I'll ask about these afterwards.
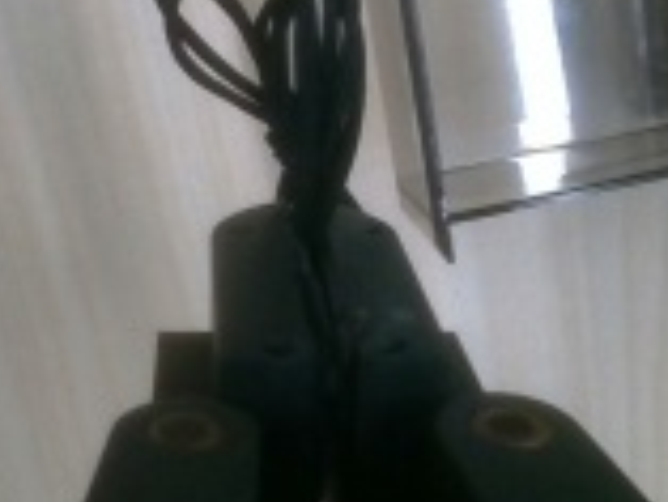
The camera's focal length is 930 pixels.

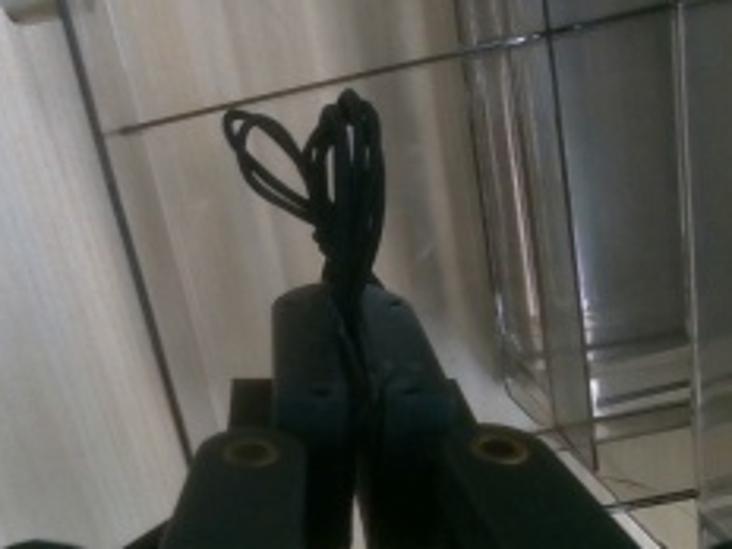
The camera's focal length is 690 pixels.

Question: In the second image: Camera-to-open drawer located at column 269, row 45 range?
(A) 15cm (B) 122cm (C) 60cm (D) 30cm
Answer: (A)

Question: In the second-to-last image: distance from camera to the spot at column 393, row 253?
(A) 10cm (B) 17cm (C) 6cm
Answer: (A)

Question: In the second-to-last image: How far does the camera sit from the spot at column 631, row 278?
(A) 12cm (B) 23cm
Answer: (B)

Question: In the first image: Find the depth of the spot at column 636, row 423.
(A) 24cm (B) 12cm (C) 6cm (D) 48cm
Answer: (A)

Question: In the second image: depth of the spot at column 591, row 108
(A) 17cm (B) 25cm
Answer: (A)

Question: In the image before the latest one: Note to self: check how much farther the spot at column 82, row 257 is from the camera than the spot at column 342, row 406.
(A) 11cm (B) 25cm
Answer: (A)

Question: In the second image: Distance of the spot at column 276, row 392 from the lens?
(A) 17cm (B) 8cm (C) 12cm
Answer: (B)

